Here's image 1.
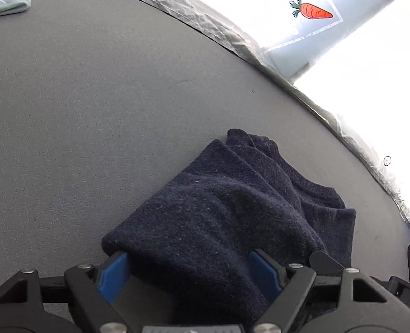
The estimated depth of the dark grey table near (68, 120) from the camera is 23.6 cm.
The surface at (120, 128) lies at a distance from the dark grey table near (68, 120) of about 5.7 cm.
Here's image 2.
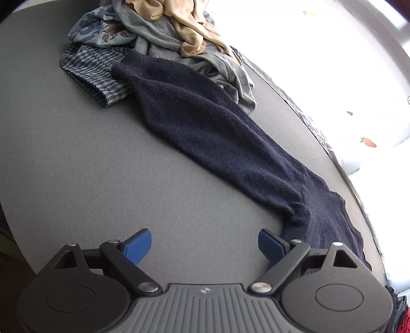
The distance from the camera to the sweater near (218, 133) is 29.4 cm.
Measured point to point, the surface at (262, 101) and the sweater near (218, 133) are 27.6 cm apart.
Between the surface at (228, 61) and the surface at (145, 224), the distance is 33.6 cm.
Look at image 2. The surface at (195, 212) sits 22.6 cm from the camera.
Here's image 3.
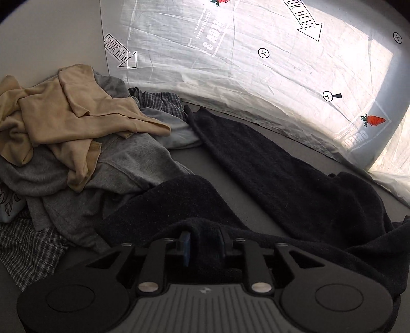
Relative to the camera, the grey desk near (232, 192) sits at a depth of 32.0 cm.
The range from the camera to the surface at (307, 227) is 27.7 cm.
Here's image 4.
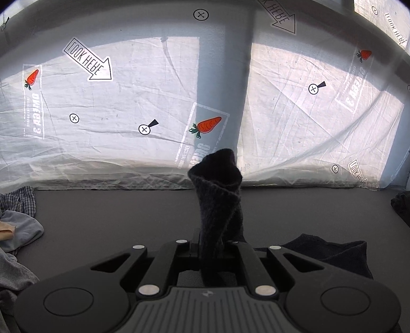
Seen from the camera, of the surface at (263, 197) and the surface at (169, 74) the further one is the surface at (263, 197).
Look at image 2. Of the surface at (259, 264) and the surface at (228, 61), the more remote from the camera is the surface at (228, 61).
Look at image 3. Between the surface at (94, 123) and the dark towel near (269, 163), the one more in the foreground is the surface at (94, 123).
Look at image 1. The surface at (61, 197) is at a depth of 20.2 cm.
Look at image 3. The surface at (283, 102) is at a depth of 44.2 cm.
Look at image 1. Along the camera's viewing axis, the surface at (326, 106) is 50.5 cm out.
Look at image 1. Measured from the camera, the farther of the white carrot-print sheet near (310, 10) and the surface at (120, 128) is the white carrot-print sheet near (310, 10).
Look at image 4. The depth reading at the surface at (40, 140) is 40.8 cm.
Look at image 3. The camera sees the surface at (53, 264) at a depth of 17.6 cm.
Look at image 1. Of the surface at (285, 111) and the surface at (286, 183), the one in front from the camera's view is the surface at (286, 183).
